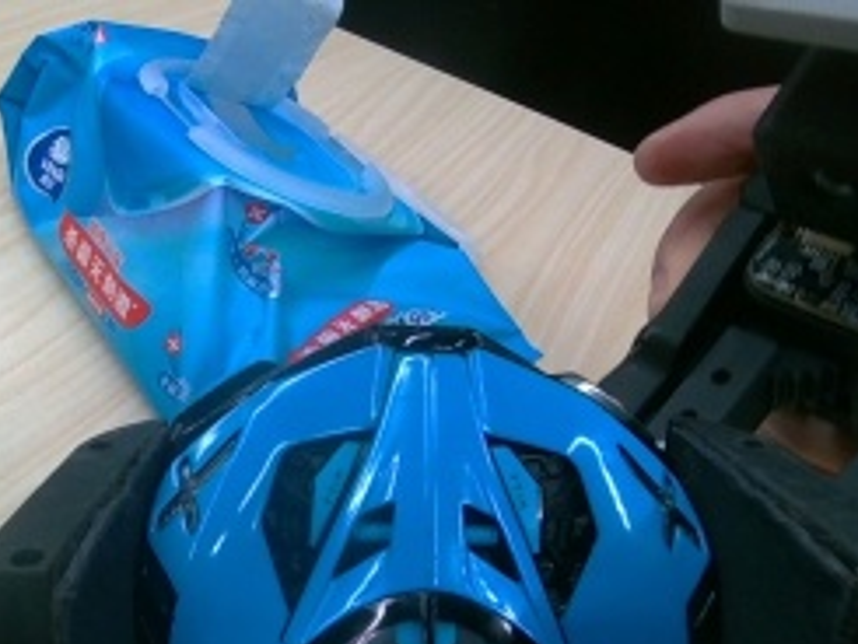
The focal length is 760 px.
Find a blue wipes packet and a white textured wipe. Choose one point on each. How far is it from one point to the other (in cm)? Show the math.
Blue wipes packet: pixel (236, 246), depth ≈ 22.2 cm
White textured wipe: pixel (253, 61), depth ≈ 26.0 cm
Difference across the image ≈ 7.3 cm
Depth difference = 26.0 - 22.2 = 3.8 cm
Distance = sqrt(difference across the image^2 + depth difference^2) = sqrt(7.3^2 + 3.8^2) = 8.2 cm
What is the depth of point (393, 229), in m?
0.256
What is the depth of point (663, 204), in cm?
40.8
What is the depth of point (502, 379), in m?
0.082
